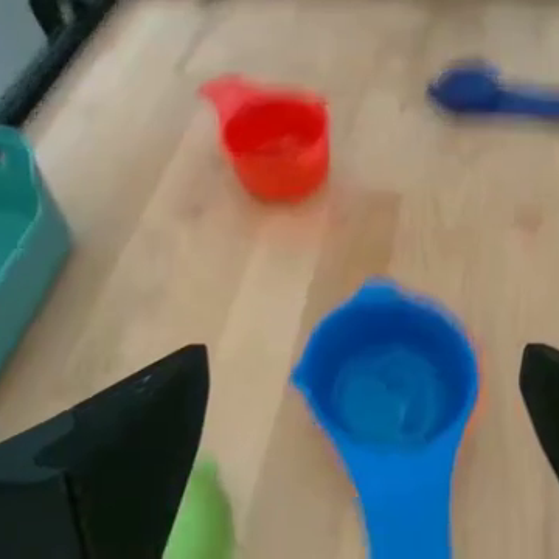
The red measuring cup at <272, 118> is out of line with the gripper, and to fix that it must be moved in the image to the right.
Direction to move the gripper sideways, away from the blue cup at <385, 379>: left.
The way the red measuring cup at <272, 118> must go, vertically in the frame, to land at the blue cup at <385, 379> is down.
